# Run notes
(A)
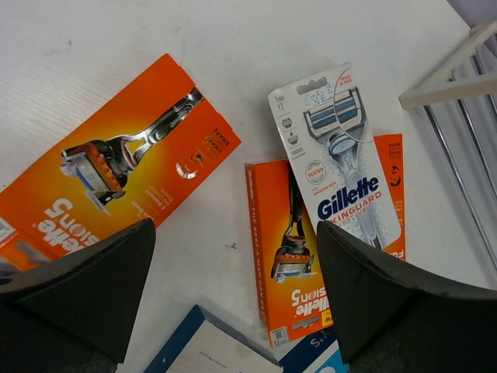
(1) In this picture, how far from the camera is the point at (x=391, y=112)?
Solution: 38.8cm
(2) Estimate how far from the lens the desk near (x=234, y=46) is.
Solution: 29.8cm
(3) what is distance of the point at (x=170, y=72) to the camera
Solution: 25.1cm
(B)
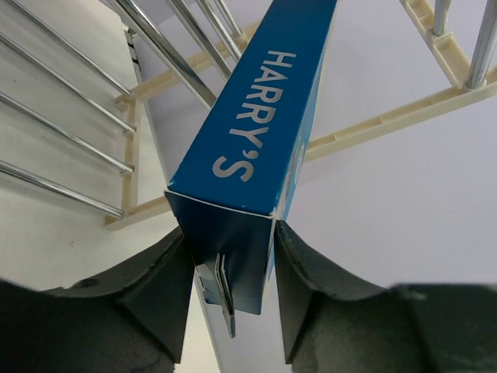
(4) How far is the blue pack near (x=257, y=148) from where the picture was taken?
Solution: 9.5cm
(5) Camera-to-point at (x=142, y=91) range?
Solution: 39.8cm
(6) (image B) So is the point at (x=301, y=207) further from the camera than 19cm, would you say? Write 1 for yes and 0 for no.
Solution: 1
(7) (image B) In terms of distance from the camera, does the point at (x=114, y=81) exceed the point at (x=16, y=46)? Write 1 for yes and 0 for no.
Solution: 1
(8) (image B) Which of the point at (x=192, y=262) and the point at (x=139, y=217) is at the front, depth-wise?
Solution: the point at (x=192, y=262)
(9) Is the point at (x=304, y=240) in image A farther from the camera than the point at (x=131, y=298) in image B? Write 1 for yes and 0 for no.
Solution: 1
